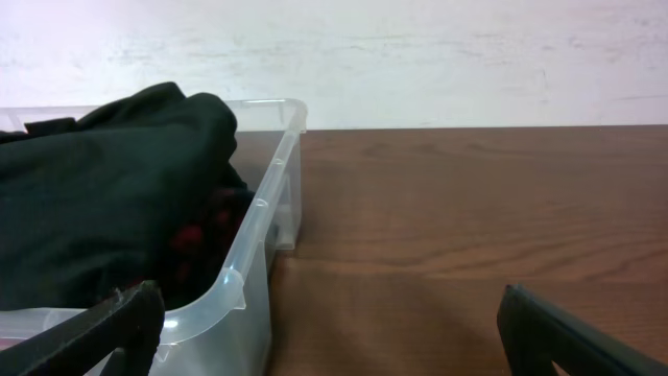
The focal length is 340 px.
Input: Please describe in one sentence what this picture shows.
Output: A translucent plastic bin holding dark fabric stands on a brown wood-grain surface in front of a whitish wall, with the dark tips of a gripper visible at the lower edge.
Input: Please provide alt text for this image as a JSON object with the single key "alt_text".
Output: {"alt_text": "Dark fabric in a clear plastic bin on a brown wooden surface, seen between two black gripper fingers."}
Input: From this vantage point, how far off is pixel 150,350? Answer in a sentence.
Output: From where the picture was taken, pixel 150,350 is about 3.5 in away.
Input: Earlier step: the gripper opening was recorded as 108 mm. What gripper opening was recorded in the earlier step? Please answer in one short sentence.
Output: The recorded gripper opening was 108 mm.
Input: The black clothing at 104,218 closer than pixel 281,89?
Output: yes
Input: Work out how far the white wall at 419,52 is from the camera's viewpoint. Answer in a sentence.
Output: Looking through the camera, the white wall at 419,52 is about 21.0 in away.
Input: Please give distance of the black clothing at 104,218 from pixel 150,350. Answer in a sentence.
Output: The real-world distance between the black clothing at 104,218 and pixel 150,350 is approximately 4.7 in.
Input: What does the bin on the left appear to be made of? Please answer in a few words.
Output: Translucent plastic
